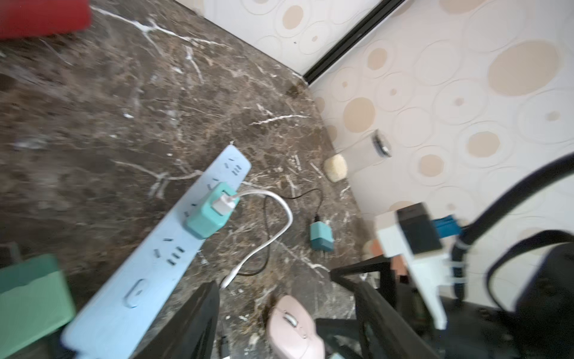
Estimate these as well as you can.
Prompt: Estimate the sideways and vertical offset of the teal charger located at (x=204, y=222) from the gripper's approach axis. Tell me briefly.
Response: It's 72 mm to the left and 26 mm down.

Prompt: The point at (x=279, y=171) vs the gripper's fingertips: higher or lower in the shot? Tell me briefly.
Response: In the shot, the point at (x=279, y=171) appears higher than the gripper's fingertips.

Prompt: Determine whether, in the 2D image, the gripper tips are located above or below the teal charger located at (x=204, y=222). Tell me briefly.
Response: The gripper tips appear below the teal charger located at (x=204, y=222) in the 2D image.

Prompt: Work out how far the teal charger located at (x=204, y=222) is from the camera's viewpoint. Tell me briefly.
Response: About 181 mm from the camera.

